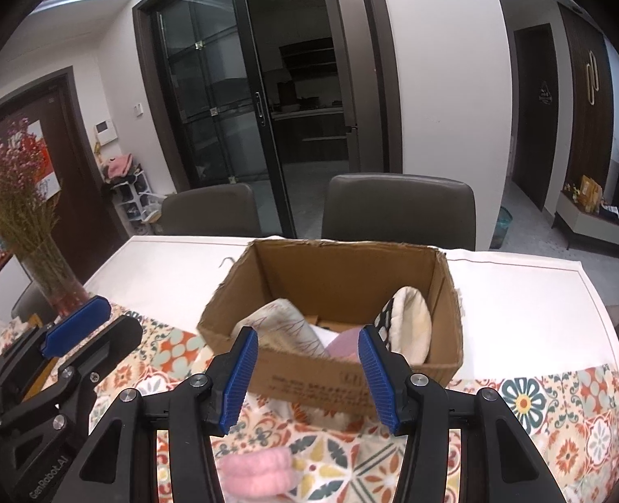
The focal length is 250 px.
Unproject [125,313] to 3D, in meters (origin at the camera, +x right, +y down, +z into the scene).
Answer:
(-0.429, 0.136, 0.457)

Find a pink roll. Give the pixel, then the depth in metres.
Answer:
(259, 472), 0.163 metres

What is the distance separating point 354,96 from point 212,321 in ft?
4.648

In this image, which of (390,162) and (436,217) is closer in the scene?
(436,217)

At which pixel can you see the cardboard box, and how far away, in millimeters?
(446, 306), 211 millimeters

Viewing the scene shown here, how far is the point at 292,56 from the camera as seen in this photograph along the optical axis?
259.6 cm

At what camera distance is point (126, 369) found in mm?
336

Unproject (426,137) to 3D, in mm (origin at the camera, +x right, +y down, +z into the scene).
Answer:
(567, -562, 1039)

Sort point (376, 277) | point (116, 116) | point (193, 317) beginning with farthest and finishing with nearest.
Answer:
1. point (116, 116)
2. point (193, 317)
3. point (376, 277)

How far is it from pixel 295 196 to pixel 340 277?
236.0 centimetres

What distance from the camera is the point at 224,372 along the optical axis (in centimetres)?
8.3

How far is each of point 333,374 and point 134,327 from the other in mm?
149

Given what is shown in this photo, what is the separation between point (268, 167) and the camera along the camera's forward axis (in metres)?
1.489

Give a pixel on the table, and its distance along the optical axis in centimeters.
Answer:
(519, 294), 34.0 centimeters

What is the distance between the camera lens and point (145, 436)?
0.169 feet

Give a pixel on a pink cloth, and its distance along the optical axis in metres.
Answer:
(344, 345), 0.276 metres

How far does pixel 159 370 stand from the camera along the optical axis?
33.3 cm

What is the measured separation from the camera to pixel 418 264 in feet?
0.882

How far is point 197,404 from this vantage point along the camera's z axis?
0.212ft

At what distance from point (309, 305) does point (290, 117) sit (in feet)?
10.368

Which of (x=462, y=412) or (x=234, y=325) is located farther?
(x=234, y=325)

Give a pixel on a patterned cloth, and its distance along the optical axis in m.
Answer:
(281,325), 0.253 m
